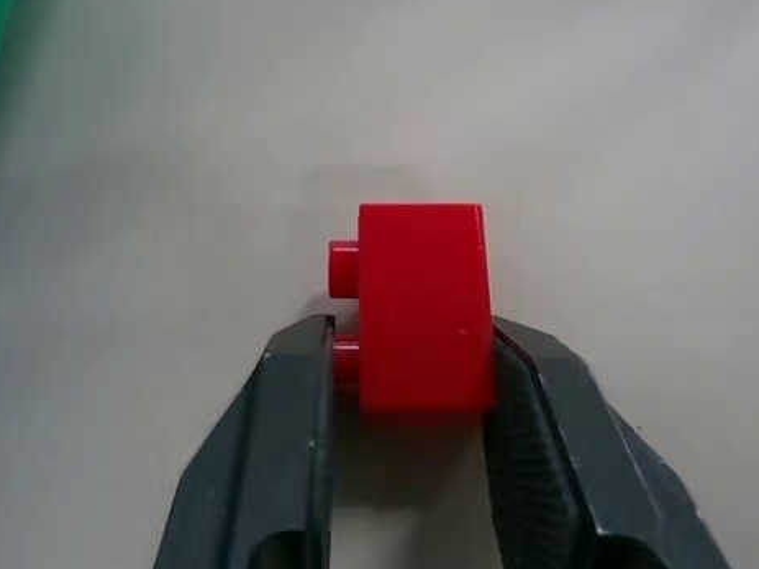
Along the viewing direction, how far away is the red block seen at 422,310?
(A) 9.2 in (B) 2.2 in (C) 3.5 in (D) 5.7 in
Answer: (C) 3.5 in
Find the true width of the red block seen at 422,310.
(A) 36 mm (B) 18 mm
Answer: (B) 18 mm
